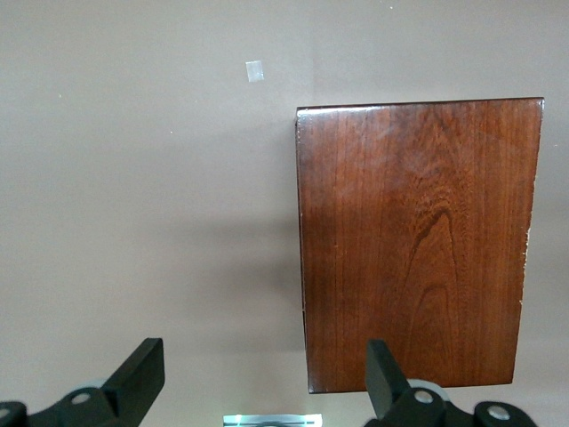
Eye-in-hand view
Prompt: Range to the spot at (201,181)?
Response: 58.2 cm.

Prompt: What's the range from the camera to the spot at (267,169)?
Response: 57.7 cm.

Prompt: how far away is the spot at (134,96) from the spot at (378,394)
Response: 57.2 cm.

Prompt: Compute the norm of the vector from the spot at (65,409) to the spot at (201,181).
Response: 50.1 cm.

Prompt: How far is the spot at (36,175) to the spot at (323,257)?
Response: 51.7 cm.

